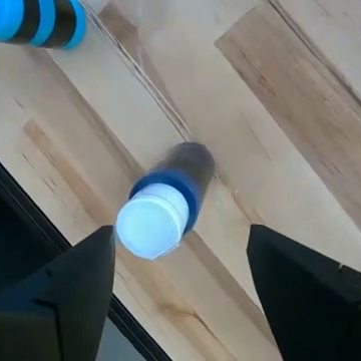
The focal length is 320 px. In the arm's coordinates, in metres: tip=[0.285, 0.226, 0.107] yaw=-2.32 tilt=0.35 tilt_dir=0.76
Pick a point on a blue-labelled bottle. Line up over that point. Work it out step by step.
Blue-labelled bottle: pixel (159, 209)
Going straight down, the gripper lands at: (231, 156)
Gap right in the picture ≈ -0.015 m
Gap up in the picture ≈ 0.001 m
Picture right, in the arm's axes = (cos(yaw), sin(yaw)) = (cos(-2.32), sin(-2.32)) = (-0.681, -0.732)
Picture up, in the arm's axes = (-sin(yaw), cos(yaw)) = (0.732, -0.681)
Move = gap right × picture right + gap up × picture up = -0.015 × (-0.681, -0.732) + 0.001 × (0.732, -0.681) = (0.011, 0.010) m
New position = tip + move = (0.285, 0.226) + (0.011, 0.010) = (0.296, 0.236) m
Distance to move = √(0.011² + 0.010²) = 0.015 m
Lined up before the move (within 0.02 m)? 0.015 < 0.02, so yes
